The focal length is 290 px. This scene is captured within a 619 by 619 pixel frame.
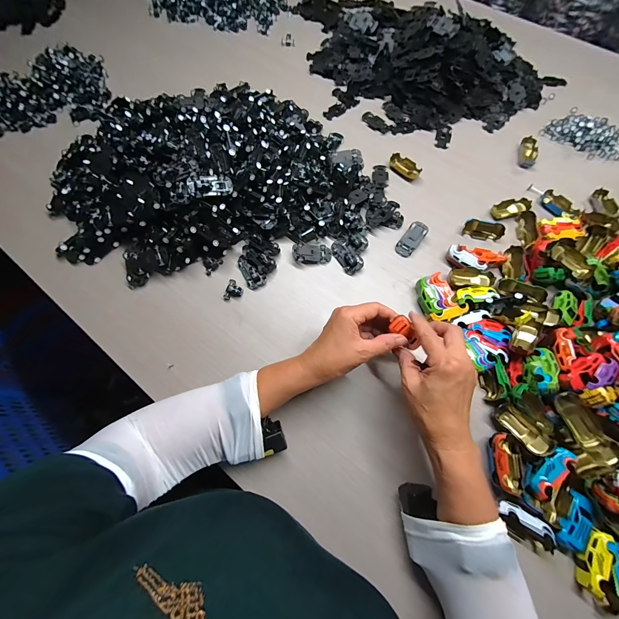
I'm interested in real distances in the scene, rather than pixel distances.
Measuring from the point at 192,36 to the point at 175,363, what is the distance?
826 mm

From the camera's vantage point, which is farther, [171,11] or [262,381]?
[171,11]

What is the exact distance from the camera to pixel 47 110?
624mm

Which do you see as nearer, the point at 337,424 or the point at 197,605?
the point at 197,605

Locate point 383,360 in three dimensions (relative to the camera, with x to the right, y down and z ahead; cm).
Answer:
(10.7, 7.3, 41.7)

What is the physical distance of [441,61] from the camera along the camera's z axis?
0.563m

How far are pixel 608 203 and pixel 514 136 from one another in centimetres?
21.2

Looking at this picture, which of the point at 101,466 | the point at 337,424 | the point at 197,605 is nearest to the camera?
the point at 197,605

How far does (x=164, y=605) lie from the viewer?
0.536 feet

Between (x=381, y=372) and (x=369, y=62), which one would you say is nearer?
(x=381, y=372)

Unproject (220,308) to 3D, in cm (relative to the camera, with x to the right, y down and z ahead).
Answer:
(-13.8, -0.2, 44.8)

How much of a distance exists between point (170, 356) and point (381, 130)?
22.91 inches

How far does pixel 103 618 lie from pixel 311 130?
67.9 cm

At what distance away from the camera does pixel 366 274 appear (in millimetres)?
468

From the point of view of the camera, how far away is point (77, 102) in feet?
2.029

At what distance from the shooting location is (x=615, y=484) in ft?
1.058

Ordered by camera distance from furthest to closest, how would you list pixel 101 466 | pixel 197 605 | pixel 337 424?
pixel 337 424, pixel 101 466, pixel 197 605

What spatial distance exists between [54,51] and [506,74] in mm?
1001

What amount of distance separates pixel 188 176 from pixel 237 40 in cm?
54.6

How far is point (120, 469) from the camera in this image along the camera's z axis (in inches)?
10.32

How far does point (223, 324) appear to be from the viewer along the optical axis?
1.440ft

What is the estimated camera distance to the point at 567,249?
0.444 metres

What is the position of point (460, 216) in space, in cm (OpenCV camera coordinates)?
(26.8, -16.4, 51.1)
